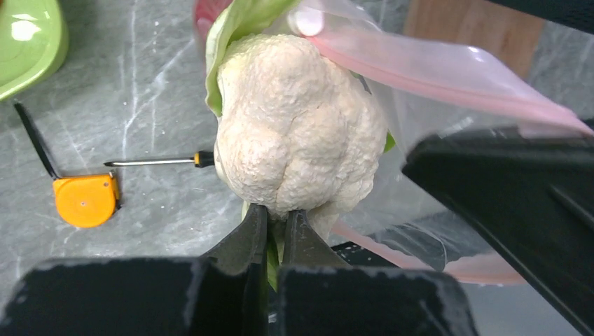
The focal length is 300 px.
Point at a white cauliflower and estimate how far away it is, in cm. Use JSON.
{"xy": [300, 143], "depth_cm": 11.5}
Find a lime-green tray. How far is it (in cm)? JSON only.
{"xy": [33, 31], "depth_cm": 29.9}
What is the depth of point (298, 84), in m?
0.110
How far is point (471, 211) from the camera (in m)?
0.089
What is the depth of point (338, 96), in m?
0.125
